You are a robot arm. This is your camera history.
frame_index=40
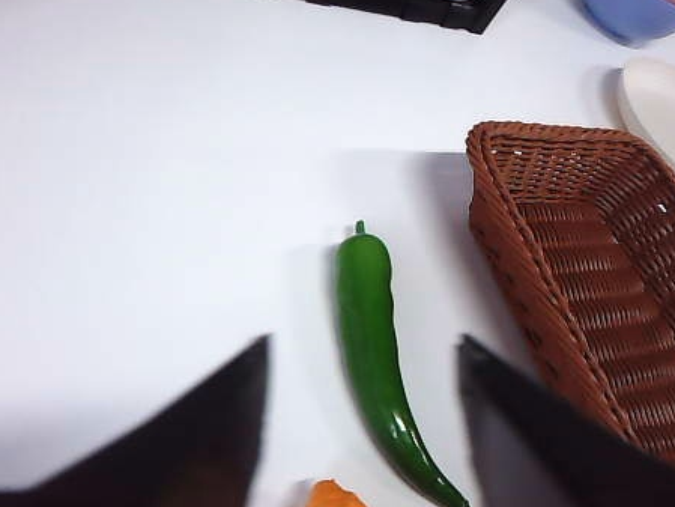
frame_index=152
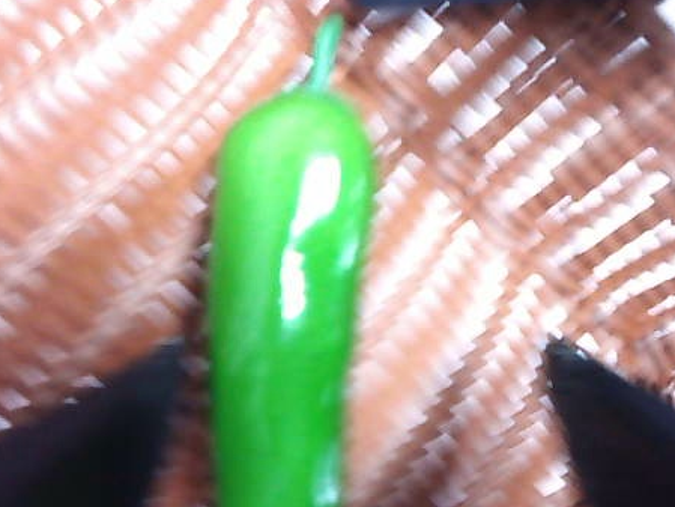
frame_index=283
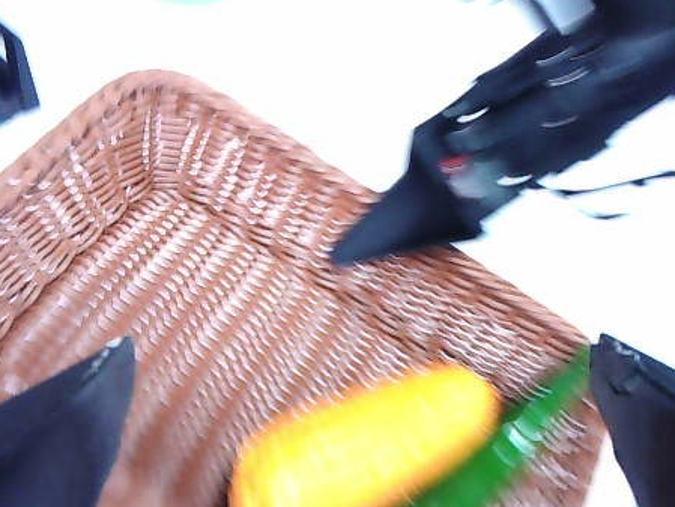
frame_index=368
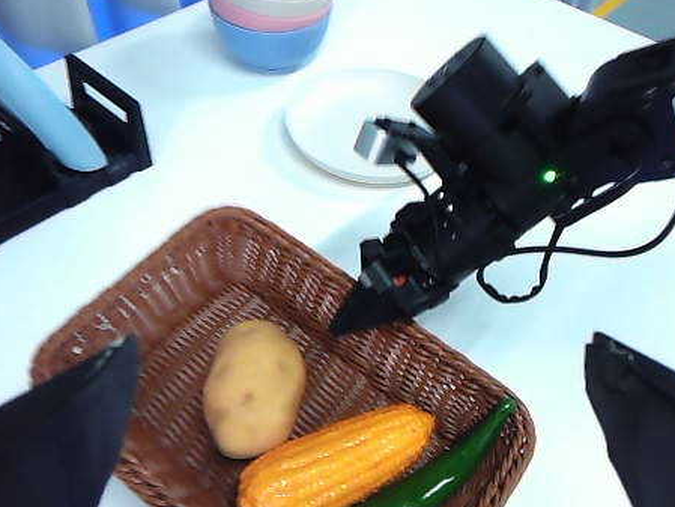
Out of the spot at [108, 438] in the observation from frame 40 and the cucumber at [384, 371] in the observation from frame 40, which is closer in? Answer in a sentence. Of the two, the spot at [108, 438] in the observation from frame 40 and the cucumber at [384, 371] in the observation from frame 40, the one nearest the camera is the spot at [108, 438] in the observation from frame 40.
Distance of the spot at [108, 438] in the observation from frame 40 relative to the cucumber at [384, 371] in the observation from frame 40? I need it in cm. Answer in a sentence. The actual distance between the cucumber at [384, 371] in the observation from frame 40 and the spot at [108, 438] in the observation from frame 40 is close to 13.3 centimetres.
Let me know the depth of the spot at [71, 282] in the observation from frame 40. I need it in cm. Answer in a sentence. The camera sees the spot at [71, 282] in the observation from frame 40 at a depth of 33.2 centimetres.
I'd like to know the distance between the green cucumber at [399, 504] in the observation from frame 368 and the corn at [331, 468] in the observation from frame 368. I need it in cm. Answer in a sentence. A straight line from the green cucumber at [399, 504] in the observation from frame 368 to the corn at [331, 468] in the observation from frame 368 would be 4.9 centimetres long.
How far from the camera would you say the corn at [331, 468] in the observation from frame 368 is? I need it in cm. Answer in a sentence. The estimated depth of the corn at [331, 468] in the observation from frame 368 from the camera is 44.2 centimetres.
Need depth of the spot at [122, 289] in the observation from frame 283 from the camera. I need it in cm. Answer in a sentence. The spot at [122, 289] in the observation from frame 283 lies at roughly 39.8 centimetres from the camera.
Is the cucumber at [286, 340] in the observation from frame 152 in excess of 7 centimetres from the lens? yes
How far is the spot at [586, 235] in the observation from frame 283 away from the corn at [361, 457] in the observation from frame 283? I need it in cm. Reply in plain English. Straight-line distance, the spot at [586, 235] in the observation from frame 283 to the corn at [361, 457] in the observation from frame 283: 36.2 centimetres.
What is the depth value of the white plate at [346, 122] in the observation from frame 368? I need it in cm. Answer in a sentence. The camera depth at the white plate at [346, 122] in the observation from frame 368 is 78.1 centimetres.
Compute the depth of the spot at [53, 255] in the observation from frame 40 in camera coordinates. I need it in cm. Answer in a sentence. The camera depth at the spot at [53, 255] in the observation from frame 40 is 33.5 centimetres.
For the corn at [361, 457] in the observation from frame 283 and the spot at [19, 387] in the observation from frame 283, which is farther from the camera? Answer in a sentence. Of the corn at [361, 457] in the observation from frame 283 and the spot at [19, 387] in the observation from frame 283, the more remote from the camera is the spot at [19, 387] in the observation from frame 283.
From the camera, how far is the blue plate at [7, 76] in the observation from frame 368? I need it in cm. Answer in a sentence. The blue plate at [7, 76] in the observation from frame 368 sits 53.6 centimetres from the camera.
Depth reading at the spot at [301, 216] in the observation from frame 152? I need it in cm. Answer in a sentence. The spot at [301, 216] in the observation from frame 152 appears at a camera distance of 12.7 centimetres.
